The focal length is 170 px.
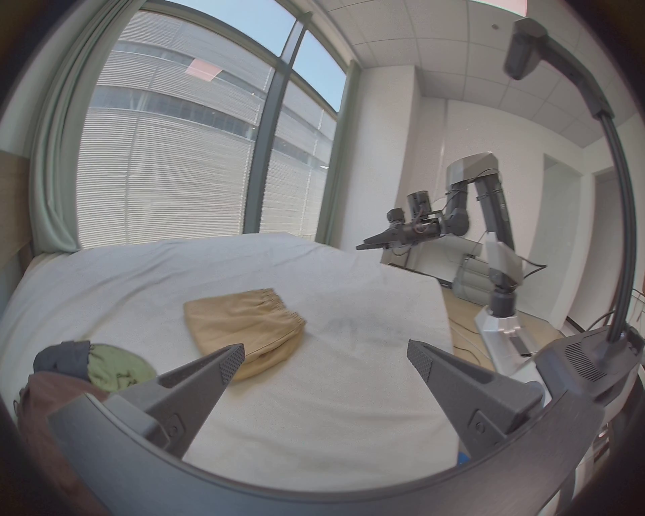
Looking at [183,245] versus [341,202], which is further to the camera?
[341,202]

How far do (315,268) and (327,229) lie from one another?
140.4 centimetres

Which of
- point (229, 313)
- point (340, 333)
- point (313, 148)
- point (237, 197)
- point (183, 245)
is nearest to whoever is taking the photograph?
point (229, 313)

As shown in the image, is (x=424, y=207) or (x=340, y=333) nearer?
(x=424, y=207)

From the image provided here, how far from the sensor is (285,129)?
143.5 cm

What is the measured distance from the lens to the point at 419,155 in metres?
2.14

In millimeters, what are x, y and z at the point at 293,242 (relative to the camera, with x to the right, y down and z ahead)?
(-225, -126, 1343)

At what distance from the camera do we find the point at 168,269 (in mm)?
531

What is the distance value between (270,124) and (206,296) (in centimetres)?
147.5

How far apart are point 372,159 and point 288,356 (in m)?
2.23

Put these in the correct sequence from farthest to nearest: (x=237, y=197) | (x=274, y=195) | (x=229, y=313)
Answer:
(x=274, y=195) > (x=237, y=197) > (x=229, y=313)

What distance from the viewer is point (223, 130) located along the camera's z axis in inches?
40.93

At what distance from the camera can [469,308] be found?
65.52 inches

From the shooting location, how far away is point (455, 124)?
1.79 metres

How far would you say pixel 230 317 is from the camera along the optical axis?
1.105 ft

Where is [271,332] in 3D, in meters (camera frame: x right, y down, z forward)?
(-0.104, 0.152, 0.335)

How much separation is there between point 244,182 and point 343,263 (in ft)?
3.65

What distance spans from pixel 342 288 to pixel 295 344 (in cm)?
37.9

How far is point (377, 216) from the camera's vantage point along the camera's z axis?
2.02m

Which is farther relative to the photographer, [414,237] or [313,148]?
[313,148]

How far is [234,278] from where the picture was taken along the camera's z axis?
0.60 m

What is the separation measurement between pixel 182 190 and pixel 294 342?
1.26 m

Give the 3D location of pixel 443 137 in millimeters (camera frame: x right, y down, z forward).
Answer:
(1803, -1789, 1925)
